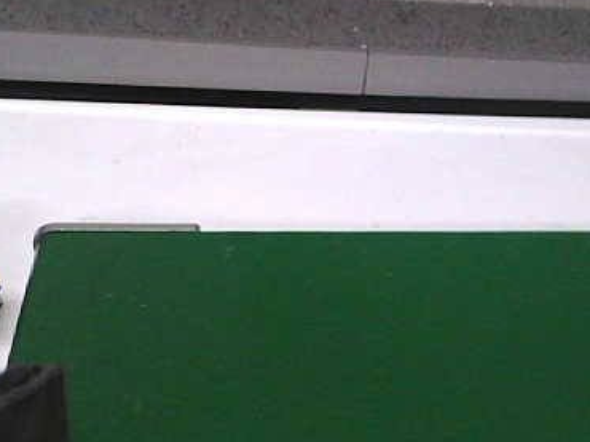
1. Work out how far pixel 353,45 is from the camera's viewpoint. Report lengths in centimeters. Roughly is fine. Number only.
54
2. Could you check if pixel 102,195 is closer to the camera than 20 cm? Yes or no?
no
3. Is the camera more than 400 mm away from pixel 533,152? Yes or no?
yes
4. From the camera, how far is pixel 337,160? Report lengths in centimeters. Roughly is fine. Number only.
54
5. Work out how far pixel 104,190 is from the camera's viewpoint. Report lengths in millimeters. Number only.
510
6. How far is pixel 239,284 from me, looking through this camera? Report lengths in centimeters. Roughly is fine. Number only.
37
